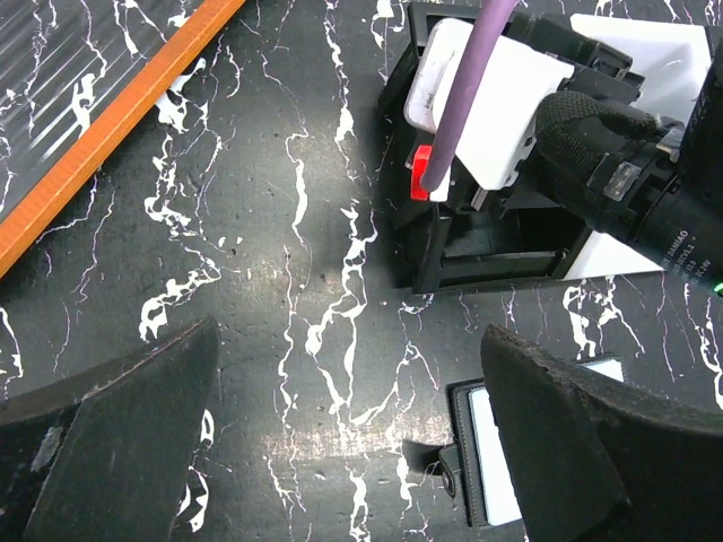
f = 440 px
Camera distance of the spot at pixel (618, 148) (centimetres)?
19.3
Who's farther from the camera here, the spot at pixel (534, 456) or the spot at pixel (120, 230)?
spot at pixel (120, 230)
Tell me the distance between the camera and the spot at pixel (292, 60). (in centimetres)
33.3
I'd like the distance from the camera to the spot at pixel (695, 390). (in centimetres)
38.4
